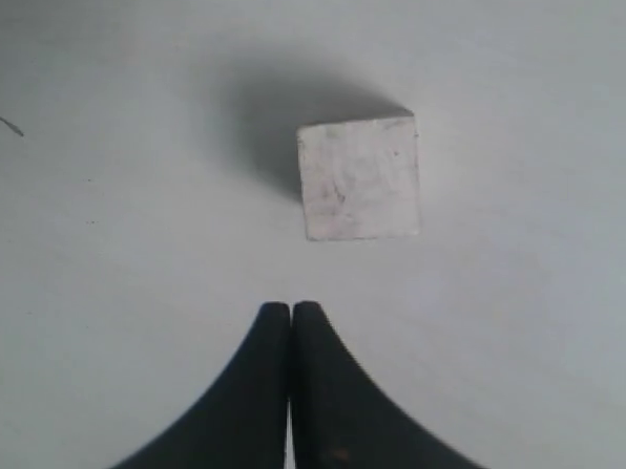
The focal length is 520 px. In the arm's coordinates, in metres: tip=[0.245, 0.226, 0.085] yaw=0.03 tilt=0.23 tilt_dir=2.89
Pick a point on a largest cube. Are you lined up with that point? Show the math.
Largest cube: pixel (358, 165)
Spot straight below the gripper: (321, 244)
Gap right in the picture ≈ 0.011 m
Gap up in the picture ≈ 0.027 m
Picture right, in the arm's axes = (cos(yaw), sin(yaw)) = (cos(0.03), sin(0.03)) = (1.000, 0.030)
Picture up, in the arm's axes = (-sin(yaw), cos(yaw)) = (-0.030, 1.000)
Move = gap right × picture right + gap up × picture up = 0.011 × (1.000, 0.030) + 0.027 × (-0.030, 1.000) = (0.010, 0.027) m
Target = tip + move = (0.245, 0.226) + (0.010, 0.027) = (0.255, 0.253) m
Length of the move = √(0.010² + 0.027²) = 0.029 m
Lined up (within 0.02 m)? 0.029 ≥ 0.02, so no
